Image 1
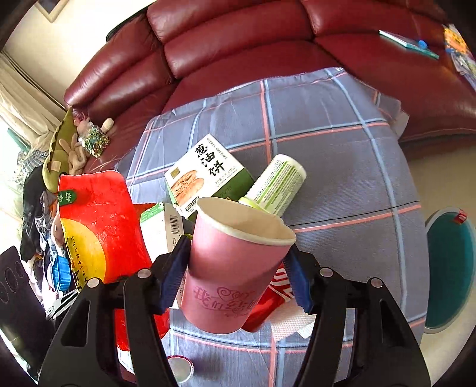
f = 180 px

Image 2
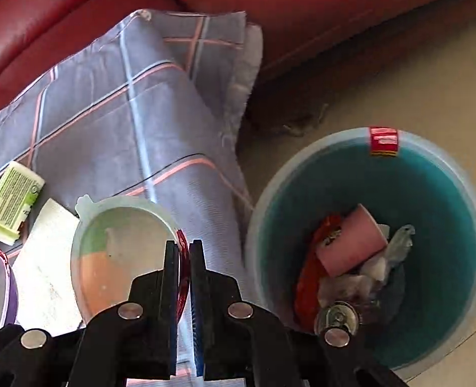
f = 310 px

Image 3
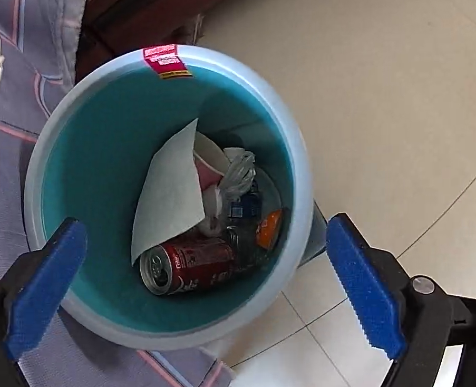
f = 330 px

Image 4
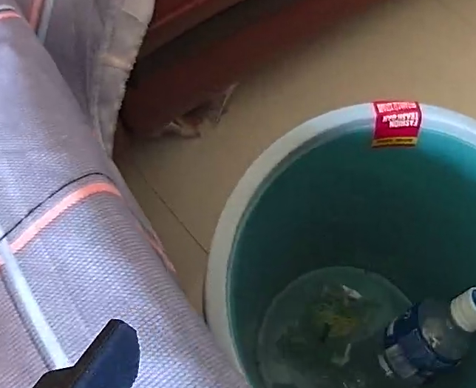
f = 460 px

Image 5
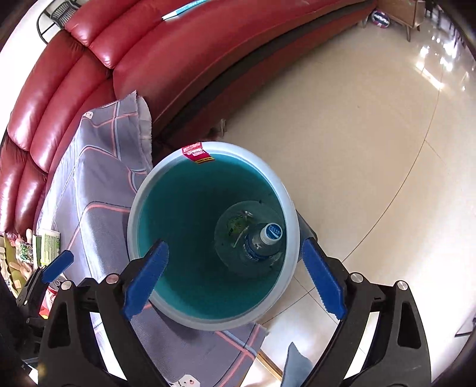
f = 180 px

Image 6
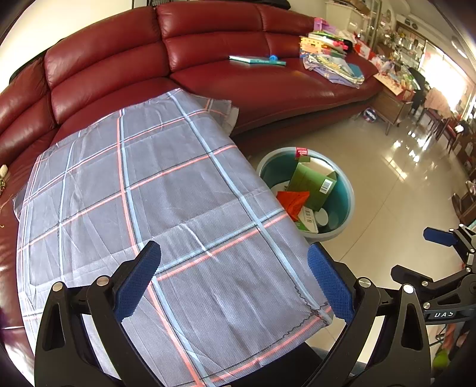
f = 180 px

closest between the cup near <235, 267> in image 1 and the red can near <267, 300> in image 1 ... The cup.
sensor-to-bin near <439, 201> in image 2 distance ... 28.1 cm.
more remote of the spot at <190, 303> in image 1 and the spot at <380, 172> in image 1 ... The spot at <380, 172> in image 1.
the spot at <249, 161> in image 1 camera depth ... 29.6 cm.
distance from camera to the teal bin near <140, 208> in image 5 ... 24.7 cm.
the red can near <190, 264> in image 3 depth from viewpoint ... 31.4 cm.
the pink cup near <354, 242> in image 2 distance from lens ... 37.2 cm.
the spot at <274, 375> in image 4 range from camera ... 43.2 cm.
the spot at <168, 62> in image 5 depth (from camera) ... 37.4 cm.
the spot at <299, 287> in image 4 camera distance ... 46.7 cm.
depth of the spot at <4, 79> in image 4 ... 21.4 cm.
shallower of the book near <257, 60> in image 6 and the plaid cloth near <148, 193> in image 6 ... The plaid cloth.
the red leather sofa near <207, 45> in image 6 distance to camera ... 81.4 cm.
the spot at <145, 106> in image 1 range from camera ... 74.5 cm.
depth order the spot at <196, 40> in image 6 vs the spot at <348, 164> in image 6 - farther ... The spot at <348, 164> in image 6.
